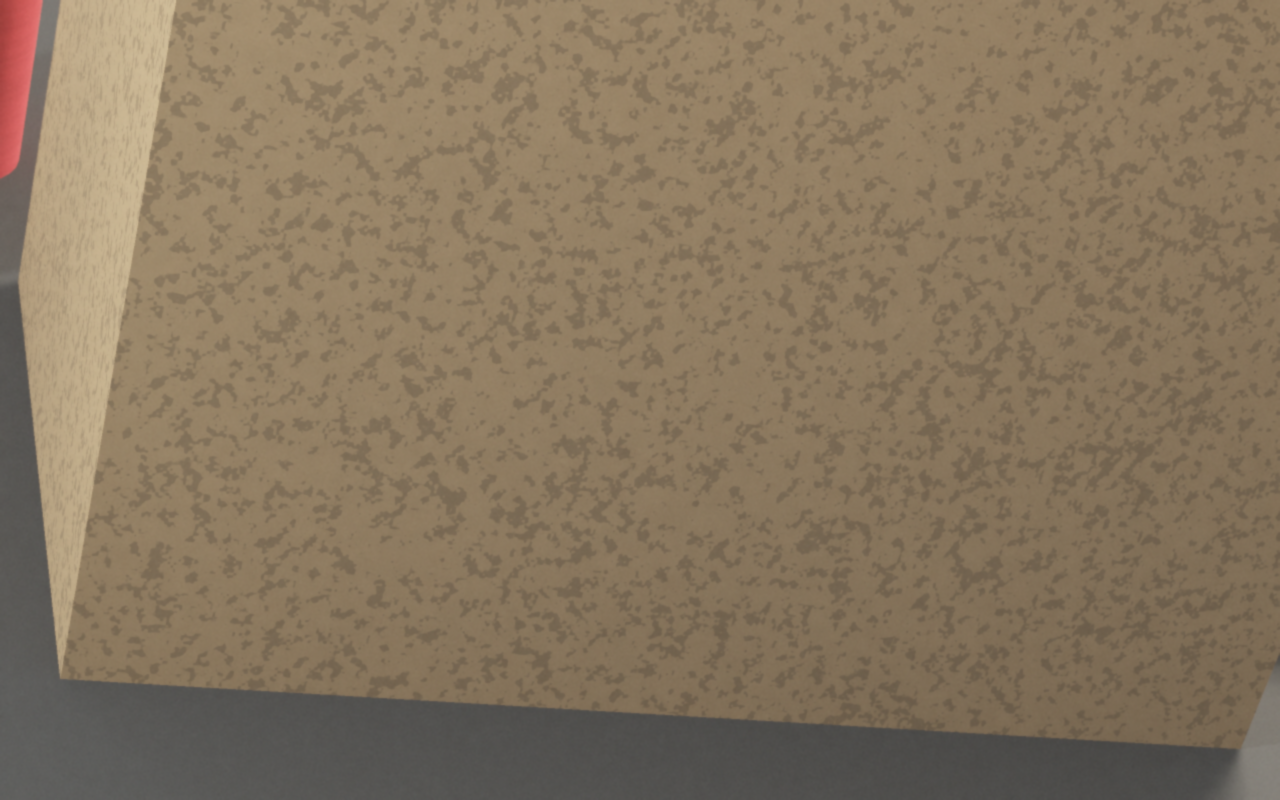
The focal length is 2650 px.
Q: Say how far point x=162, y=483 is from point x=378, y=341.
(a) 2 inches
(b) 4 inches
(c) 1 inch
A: a
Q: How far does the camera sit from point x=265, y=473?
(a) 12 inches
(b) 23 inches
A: b
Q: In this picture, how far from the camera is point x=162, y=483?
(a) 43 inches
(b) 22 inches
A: b
